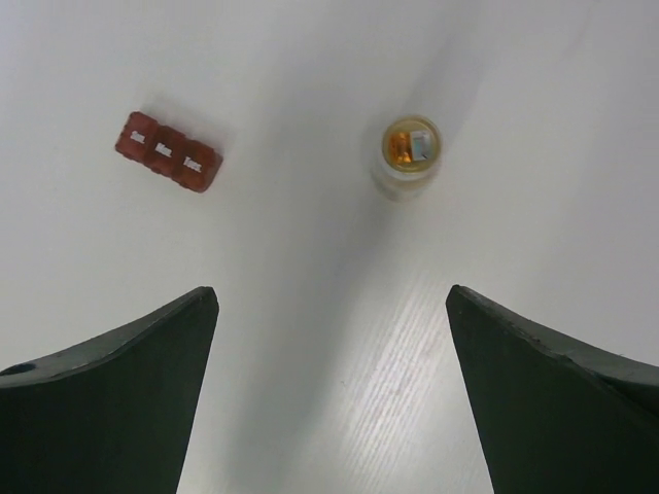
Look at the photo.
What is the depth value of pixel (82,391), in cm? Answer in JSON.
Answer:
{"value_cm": 7.1}
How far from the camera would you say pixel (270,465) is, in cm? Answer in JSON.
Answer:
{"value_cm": 35.3}
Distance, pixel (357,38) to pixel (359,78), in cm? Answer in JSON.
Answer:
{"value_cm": 3.5}
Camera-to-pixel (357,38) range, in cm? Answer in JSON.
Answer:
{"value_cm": 34.3}
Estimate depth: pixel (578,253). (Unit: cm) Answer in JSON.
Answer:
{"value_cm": 32.8}
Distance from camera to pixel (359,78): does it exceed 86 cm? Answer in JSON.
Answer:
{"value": false}
